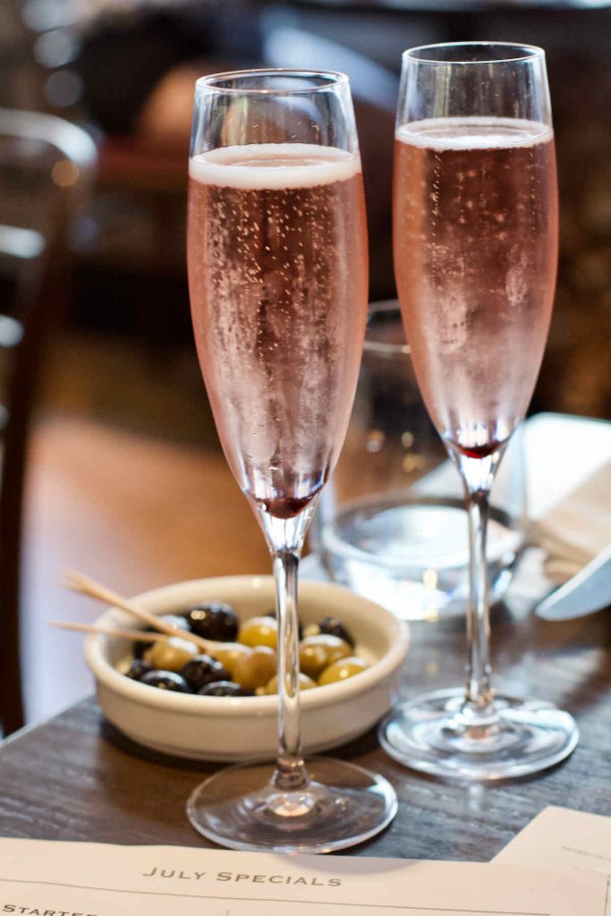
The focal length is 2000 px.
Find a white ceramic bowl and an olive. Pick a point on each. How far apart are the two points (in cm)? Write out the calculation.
White ceramic bowl: at (250, 714), depth: about 61.0 cm
Olive: at (170, 653), depth: about 64.8 cm
Offset across the image: about 3.1 cm
Depth offset = 64.8 - 61.0 = 3.8 cm
Distance = sqrt(offset across the image^2 + depth offset^2) = sqrt(3.1^2 + 3.8^2) = 4.9 cm
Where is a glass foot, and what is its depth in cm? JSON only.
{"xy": [293, 813], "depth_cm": 59.1}
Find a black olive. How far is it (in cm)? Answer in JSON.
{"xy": [152, 630], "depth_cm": 67.5}
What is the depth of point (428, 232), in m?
0.594
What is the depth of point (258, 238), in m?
0.545
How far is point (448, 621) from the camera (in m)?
0.717
